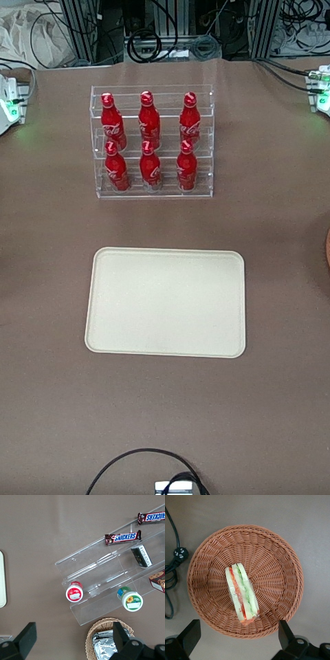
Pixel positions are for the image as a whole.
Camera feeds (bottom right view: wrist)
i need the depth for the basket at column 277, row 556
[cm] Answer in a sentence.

From the look of it, the basket at column 277, row 556 is 35.4 centimeters from the camera.

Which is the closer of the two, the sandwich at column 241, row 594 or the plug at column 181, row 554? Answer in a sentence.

Comparing the sandwich at column 241, row 594 and the plug at column 181, row 554, the smaller distance from the camera belongs to the sandwich.

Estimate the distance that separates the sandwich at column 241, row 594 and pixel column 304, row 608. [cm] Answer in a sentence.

The real-world distance between the sandwich at column 241, row 594 and pixel column 304, row 608 is approximately 21.1 centimeters.

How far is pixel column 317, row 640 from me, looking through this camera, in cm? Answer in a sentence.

The estimated depth of pixel column 317, row 640 from the camera is 40.4 centimeters.

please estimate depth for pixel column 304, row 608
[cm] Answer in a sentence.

Along the camera's viewing axis, pixel column 304, row 608 is 39.0 centimeters out.

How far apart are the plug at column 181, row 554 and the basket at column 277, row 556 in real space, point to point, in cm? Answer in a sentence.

The Euclidean distance from the plug at column 181, row 554 to the basket at column 277, row 556 measures 25.6 centimeters.

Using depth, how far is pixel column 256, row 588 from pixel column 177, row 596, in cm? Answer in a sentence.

Going straight from pixel column 256, row 588 to pixel column 177, row 596 covers 24.5 centimeters.

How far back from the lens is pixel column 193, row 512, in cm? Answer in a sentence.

The distance between the lens and pixel column 193, row 512 is 36.8 centimeters.

